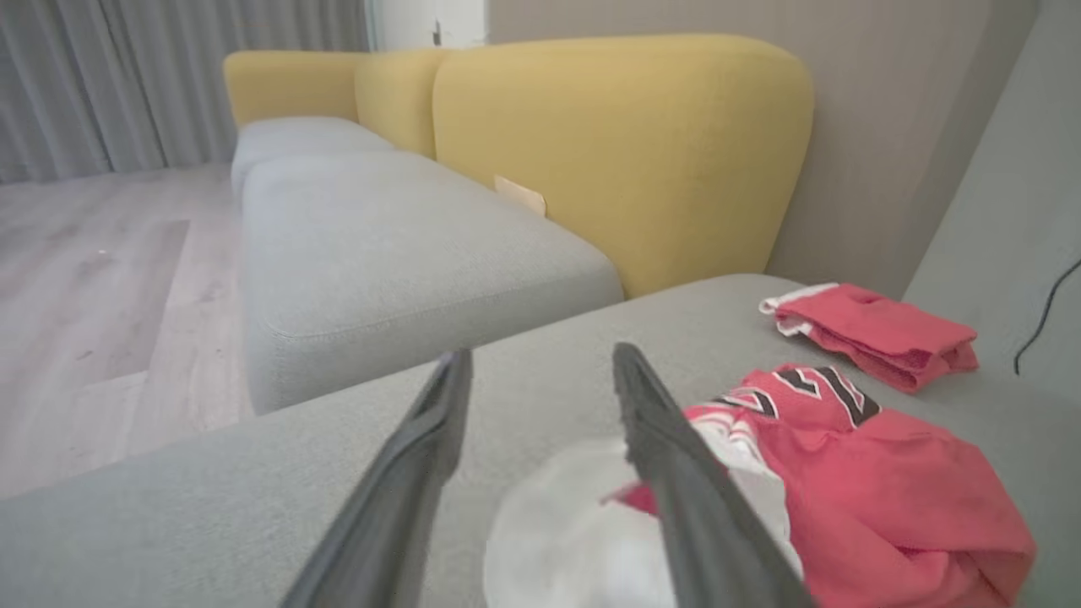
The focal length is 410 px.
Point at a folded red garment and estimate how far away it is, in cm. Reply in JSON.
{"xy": [879, 333], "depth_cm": 36.8}
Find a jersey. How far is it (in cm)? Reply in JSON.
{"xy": [879, 480], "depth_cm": 19.0}
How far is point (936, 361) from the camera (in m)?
0.35
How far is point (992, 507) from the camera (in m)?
0.18
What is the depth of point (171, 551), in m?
0.21
